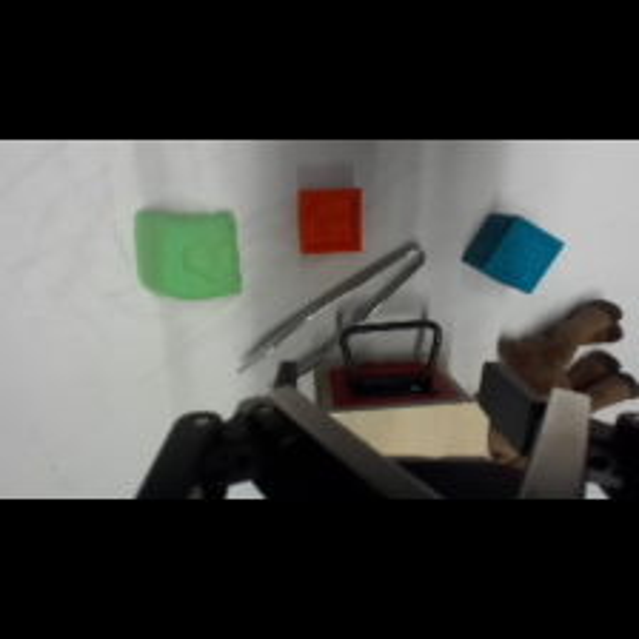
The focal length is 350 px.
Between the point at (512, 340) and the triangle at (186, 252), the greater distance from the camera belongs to the point at (512, 340).
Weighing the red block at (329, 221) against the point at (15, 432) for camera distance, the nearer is the red block at (329, 221).
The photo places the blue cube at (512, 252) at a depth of 34cm.
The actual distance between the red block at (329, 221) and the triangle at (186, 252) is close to 13cm.
